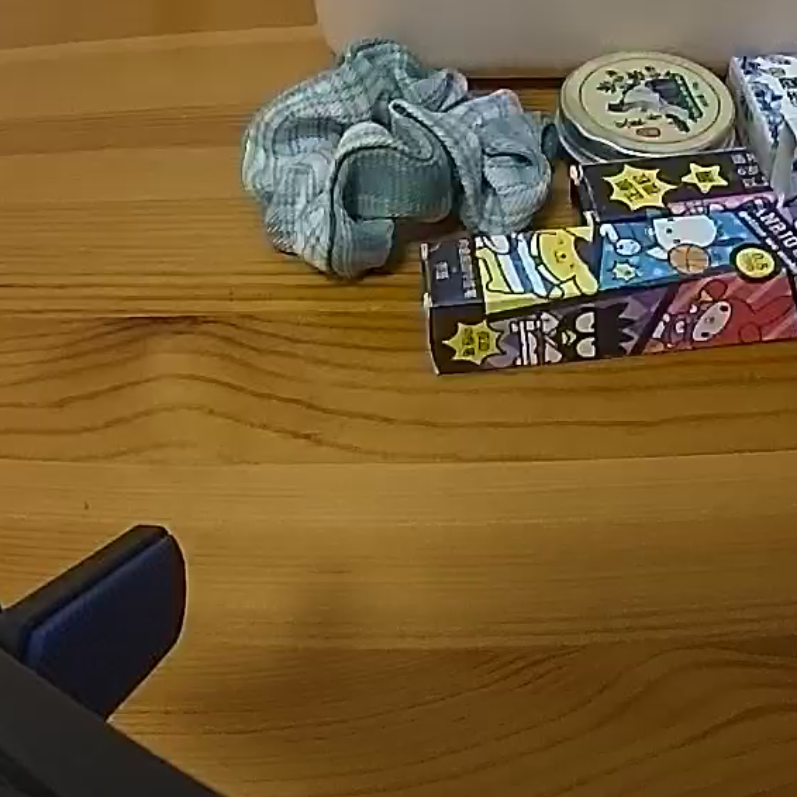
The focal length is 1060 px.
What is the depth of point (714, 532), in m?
0.229
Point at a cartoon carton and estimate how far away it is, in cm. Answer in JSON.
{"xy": [638, 293], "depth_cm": 25.2}
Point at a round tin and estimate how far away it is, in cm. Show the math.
Pixel: (647, 103)
Edges: (559, 106), (735, 106)
Span in pixels = 735 - 559 = 176 px
Real span ≈ 5.2 cm
Depth = focal length * real span / span in pixels = 1060 * 5.2 / 176 = 31.3 cm
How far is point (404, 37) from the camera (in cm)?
32.3
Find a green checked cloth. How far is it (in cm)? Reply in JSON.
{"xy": [379, 172], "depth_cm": 26.6}
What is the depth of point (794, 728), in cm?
19.5
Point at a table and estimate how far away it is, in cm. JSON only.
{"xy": [109, 440], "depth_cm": 24.5}
